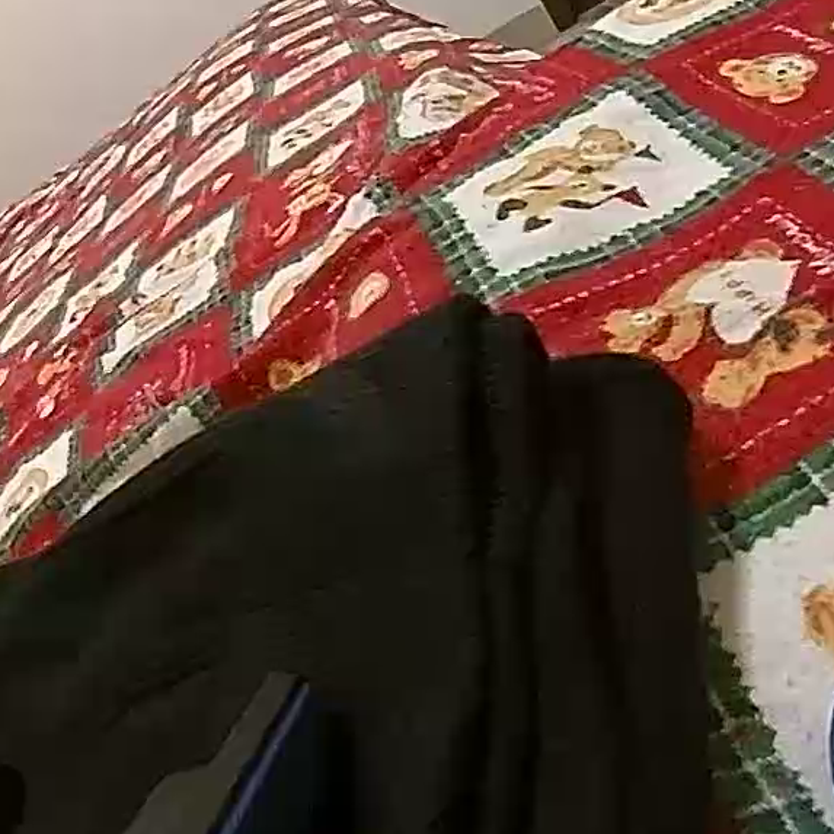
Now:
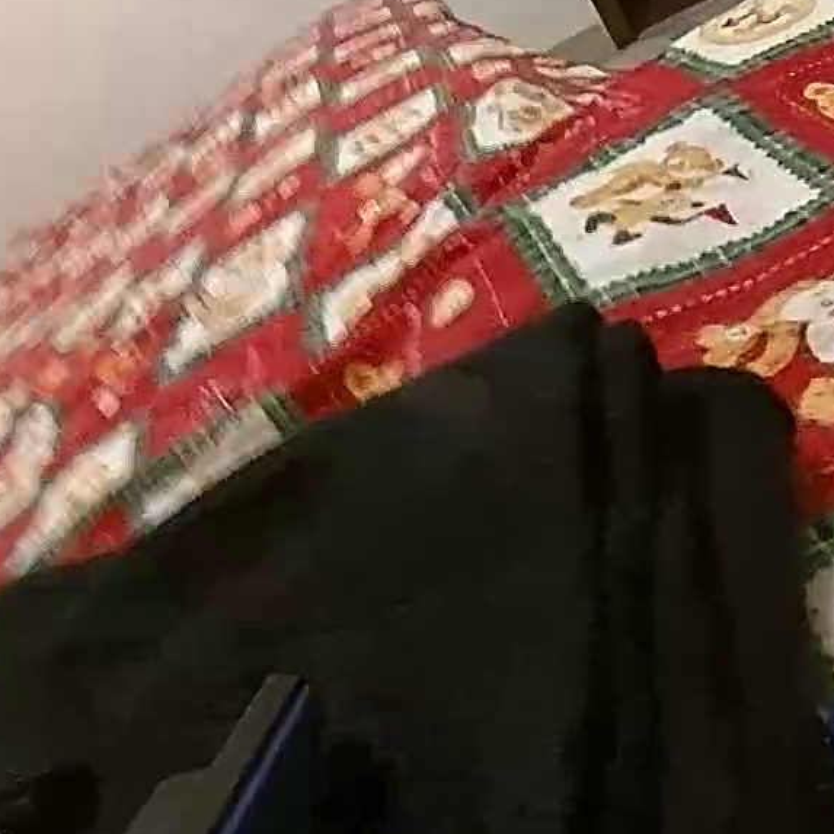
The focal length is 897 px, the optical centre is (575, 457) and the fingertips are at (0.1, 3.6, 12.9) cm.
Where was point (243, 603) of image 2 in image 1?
[161, 604]
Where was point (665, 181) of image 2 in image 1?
[577, 165]
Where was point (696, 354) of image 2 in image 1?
[601, 340]
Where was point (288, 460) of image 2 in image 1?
[197, 459]
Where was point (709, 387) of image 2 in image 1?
[607, 375]
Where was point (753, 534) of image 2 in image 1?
[646, 528]
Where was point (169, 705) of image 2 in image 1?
[100, 705]
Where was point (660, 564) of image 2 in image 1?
[541, 559]
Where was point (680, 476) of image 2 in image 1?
[571, 467]
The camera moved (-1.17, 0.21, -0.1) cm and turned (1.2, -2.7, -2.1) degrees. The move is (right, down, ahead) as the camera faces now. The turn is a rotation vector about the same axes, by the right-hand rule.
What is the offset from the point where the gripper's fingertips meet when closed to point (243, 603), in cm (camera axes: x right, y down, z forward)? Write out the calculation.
Same point in image 1: (161, 604)
Lens distortion: too large to triangulate
Depth by eye: about 16.4 cm
Right of the camera: about -6.4 cm
Down from the camera: about 2.8 cm
From the fingertips = (right, down, depth) - fingertips = (-6.4, 2.8, 16.4) - (0.1, 3.6, 12.9) = (-6.5, -0.8, 3.5) cm
Would the fingertips close on that exact spot? no
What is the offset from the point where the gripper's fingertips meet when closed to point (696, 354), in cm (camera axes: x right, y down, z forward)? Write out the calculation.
Same point in image 1: (601, 340)
Lens distortion: small
Corrected for the turn = (601, 340) rotated by (-1.2, 2.7, 2.1) degrees = (647, 361)
Disparity in x = 647 - 696 = -49 px
Pixels from centre = 647 - 575 = 72 px
Depth = (focal length * move right - pixels from centre * move ahead) / disparity = (897 * (-1.17) - 72 * (-0.1)) / (-49) = (-1049.49 - (-7.2)) / (-49) = -1042.29 / (-49) = 21.3 cm
Right of the camera = (x - centre x) * depth / focal length = (696 - 575) * 21.3 / 897 = 2.9 cm
Down from the camera = (y - centre y) * depth / focal length = (354 - 457) * 21.3 / 897 = -2.4 cm
From the fingertips = (right, down, depth) - fingertips = (2.9, -2.4, 21.3) - (0.1, 3.6, 12.9) = (2.8, -6.0, 8.4) cm
Would the fingertips close on that exact spot? no
